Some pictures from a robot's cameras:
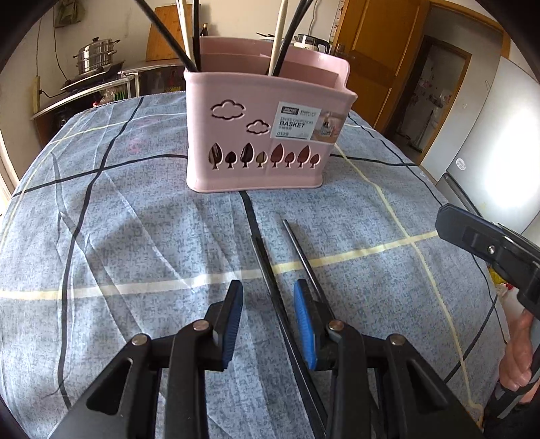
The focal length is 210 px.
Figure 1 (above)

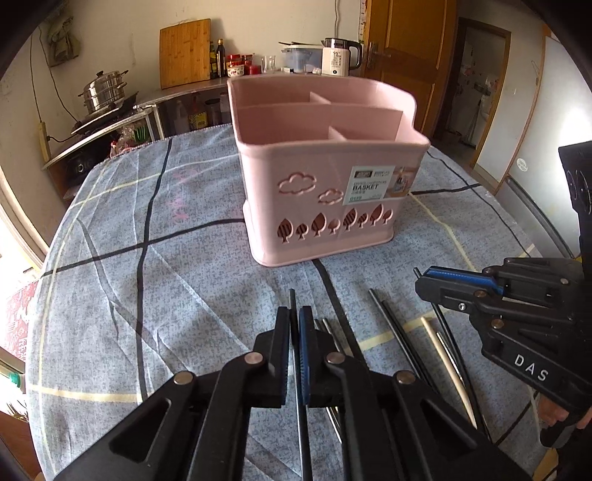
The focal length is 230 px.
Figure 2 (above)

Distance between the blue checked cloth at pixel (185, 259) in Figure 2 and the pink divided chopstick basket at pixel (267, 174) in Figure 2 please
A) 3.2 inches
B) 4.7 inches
B)

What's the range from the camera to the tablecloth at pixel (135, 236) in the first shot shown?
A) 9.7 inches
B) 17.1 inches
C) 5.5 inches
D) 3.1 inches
C)

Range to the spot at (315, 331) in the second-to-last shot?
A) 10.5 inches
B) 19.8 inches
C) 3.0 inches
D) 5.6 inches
C)

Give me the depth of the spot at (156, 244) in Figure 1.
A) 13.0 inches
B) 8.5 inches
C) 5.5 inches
C)

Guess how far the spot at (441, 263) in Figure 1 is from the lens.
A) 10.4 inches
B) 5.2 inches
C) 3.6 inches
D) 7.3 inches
D)

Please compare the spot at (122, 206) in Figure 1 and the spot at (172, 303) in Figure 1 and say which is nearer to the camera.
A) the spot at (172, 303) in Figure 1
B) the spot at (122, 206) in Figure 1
A)

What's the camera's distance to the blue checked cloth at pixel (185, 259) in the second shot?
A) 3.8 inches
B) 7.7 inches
B)

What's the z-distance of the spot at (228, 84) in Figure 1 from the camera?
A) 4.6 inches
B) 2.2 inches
A)

